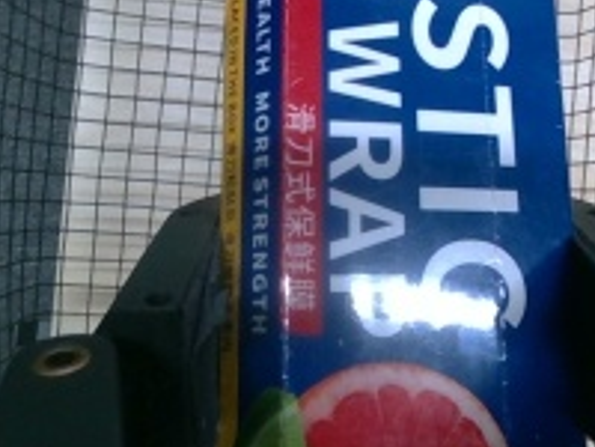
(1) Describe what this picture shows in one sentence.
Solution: A mostly dark blue box of plastic wrap is seen up close between dark gripper parts, with a pale grid-patterned surface behind it.
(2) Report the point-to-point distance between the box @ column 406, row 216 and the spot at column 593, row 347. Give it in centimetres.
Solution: 2.9cm
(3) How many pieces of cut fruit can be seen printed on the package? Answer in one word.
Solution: One
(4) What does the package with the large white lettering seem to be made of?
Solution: Thin printed cardboard
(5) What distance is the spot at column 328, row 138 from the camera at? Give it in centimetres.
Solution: 8.4cm
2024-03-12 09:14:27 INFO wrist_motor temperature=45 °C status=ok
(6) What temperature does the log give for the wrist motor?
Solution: 45 °C
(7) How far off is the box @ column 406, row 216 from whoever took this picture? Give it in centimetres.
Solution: 8.4cm
